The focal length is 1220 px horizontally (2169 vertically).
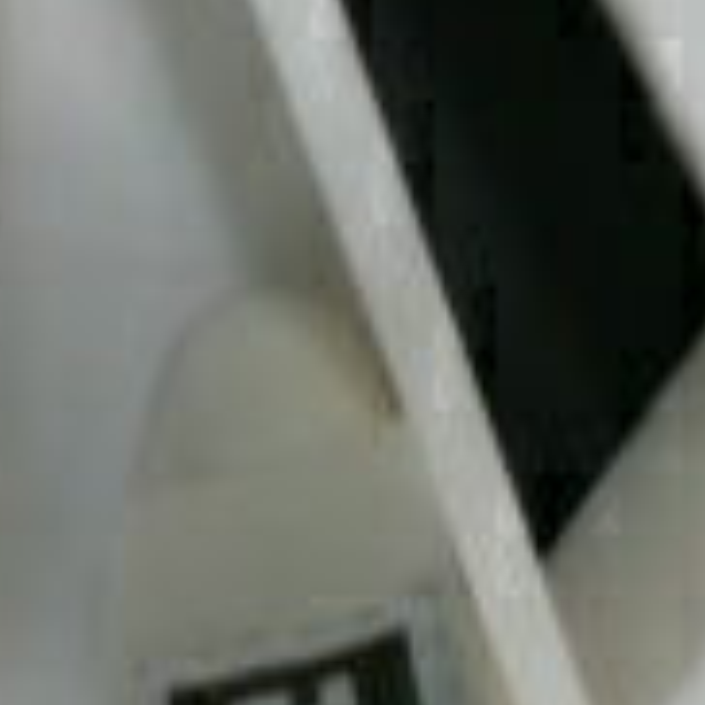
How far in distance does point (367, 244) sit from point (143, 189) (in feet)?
0.103

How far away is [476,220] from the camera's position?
13.9 cm

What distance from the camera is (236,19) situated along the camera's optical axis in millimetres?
133

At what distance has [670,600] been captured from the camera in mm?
136

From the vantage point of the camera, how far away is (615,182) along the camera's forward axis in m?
0.140

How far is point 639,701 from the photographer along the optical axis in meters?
0.135

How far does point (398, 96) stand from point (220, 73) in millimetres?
20

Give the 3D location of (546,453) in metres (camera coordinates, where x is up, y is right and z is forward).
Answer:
(-0.007, 0.022, 0.144)

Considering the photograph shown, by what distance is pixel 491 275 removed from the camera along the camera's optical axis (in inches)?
5.52

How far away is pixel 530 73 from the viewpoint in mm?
136

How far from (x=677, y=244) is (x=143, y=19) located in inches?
2.41

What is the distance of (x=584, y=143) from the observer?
0.454 feet

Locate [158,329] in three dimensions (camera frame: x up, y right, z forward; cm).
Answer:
(0.2, -2.2, 13.9)

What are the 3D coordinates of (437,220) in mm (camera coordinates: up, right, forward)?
(8, 9, 138)

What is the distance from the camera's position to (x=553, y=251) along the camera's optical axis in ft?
0.461
